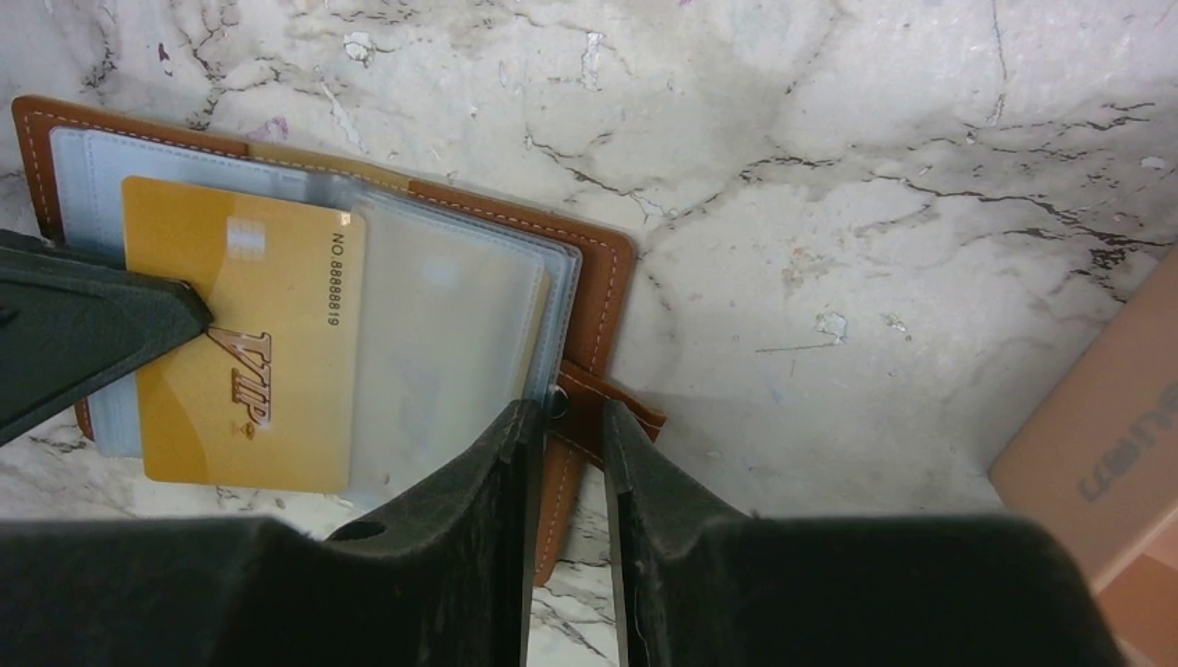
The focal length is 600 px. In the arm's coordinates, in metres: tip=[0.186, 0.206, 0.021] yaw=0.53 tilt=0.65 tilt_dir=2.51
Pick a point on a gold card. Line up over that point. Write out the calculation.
Gold card: at (250, 375)
Where the gripper would land: (573, 411)
Error right in the image: about -0.084 m
Error up in the image: about 0.007 m
Image right, in the arm's axes = (cos(yaw), sin(yaw)) = (cos(0.53), sin(0.53)) = (0.863, 0.506)
Image up, in the arm's axes = (-sin(yaw), cos(yaw)) = (-0.506, 0.863)
Move = error right * image right + error up * image up = -0.084 * (0.863, 0.506) + 0.007 * (-0.506, 0.863) = (-0.076, -0.036) m
New position = tip + move = (0.186, 0.206) + (-0.076, -0.036) = (0.110, 0.170) m
Length of the move = sqrt((-0.076)^2 + (-0.036)^2) = 0.084 m
Lined up to begin with (within 0.02 m)? 0.084 >= 0.02, so no
